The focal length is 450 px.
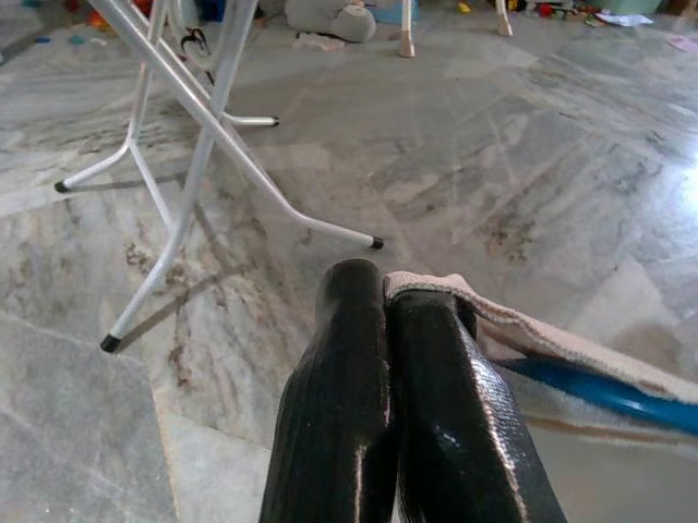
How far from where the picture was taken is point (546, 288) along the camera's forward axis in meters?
1.00

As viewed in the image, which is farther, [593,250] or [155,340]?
[593,250]

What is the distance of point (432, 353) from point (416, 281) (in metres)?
0.03

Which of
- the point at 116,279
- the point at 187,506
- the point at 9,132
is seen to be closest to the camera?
the point at 187,506

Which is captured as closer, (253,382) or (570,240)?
(253,382)

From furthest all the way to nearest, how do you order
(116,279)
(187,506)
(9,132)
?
(9,132), (116,279), (187,506)

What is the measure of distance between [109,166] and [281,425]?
114.5 cm

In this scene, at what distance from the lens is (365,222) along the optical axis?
1.08 metres

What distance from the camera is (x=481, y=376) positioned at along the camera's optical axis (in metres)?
0.06

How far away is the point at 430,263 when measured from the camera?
3.342ft

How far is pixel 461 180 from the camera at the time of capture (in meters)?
1.22

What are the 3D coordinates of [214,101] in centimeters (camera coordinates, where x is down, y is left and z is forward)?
(-25.2, 22.2, 69.3)

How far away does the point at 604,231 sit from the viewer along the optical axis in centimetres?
113.9

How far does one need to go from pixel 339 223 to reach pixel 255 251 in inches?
8.36

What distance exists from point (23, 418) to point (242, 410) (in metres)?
0.36

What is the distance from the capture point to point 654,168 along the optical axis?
133.4cm

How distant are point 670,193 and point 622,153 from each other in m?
0.19

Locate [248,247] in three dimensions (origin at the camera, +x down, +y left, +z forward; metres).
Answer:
(-0.031, 0.243, 1.004)

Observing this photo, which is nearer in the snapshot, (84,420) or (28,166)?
(84,420)

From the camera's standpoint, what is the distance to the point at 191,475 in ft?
2.31

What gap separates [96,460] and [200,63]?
0.68m

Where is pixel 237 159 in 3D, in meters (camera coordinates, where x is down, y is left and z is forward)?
(-0.172, 0.199, 0.744)

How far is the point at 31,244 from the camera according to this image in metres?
0.96
